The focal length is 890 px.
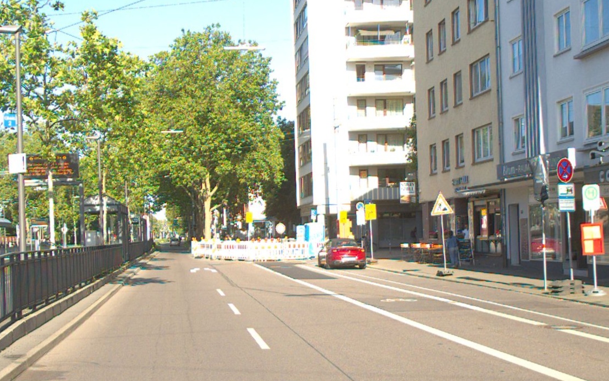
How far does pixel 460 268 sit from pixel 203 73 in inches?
1709

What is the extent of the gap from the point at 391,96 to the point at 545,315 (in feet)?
187

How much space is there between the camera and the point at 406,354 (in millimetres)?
12134

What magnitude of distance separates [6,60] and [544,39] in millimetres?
19261

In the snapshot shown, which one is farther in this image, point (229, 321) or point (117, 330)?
point (229, 321)

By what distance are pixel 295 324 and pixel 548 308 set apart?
634 centimetres

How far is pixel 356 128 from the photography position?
72.9m

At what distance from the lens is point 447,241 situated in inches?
1501

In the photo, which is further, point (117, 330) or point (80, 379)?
point (117, 330)

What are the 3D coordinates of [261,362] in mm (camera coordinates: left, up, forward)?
(532, -2065, 11140)

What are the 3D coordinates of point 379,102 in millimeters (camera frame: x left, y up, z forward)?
(-6231, 6971, 75373)

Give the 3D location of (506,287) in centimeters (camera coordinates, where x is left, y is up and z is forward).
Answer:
(-588, -272, 2612)

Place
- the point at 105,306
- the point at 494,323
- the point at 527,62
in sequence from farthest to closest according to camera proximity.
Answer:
the point at 527,62 > the point at 105,306 > the point at 494,323

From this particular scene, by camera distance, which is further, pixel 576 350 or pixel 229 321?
pixel 229 321

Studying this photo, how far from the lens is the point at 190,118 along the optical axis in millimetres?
79128

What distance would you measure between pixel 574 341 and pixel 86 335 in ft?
24.9

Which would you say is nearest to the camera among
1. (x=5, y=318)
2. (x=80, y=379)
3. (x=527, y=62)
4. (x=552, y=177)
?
(x=80, y=379)

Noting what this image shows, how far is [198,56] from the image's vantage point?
78416 millimetres

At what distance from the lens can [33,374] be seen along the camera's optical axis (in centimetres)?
1004

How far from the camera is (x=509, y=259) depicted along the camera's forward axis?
3508cm

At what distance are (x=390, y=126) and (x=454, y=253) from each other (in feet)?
116

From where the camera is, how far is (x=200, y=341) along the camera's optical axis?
1347cm

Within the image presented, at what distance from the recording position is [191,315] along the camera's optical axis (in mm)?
18321
